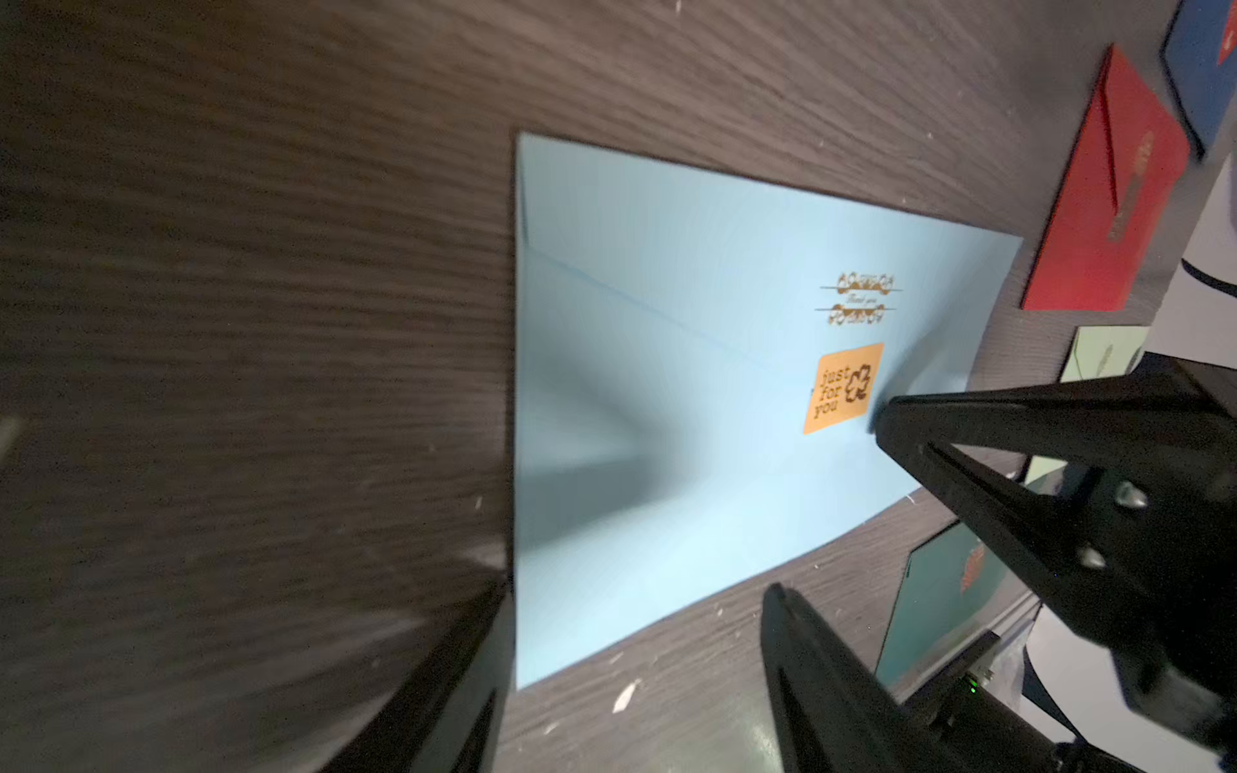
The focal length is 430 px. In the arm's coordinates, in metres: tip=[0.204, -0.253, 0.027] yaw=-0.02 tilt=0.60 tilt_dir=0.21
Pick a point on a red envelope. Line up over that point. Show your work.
Red envelope: pixel (1131, 151)
Spot straight below the gripper: (593, 572)
Error right in the image: about 0.334 m
Error up in the image: about 0.108 m
Image right, in the arm's axes = (cos(yaw), sin(yaw)) = (cos(-0.02), sin(-0.02)) = (1.000, -0.020)
Image up, in the arm's axes = (-sin(yaw), cos(yaw)) = (0.020, 1.000)
Move = error right * image right + error up * image up = 0.334 * (1.000, -0.020) + 0.108 * (0.020, 1.000) = (0.336, 0.101) m
New position = tip + move = (0.204, -0.253) + (0.336, 0.101) = (0.540, -0.152) m
Length of the move = sqrt(0.336^2 + 0.101^2) = 0.351 m
Lined up already (within 0.02 m)? 0.351 >= 0.02, so no
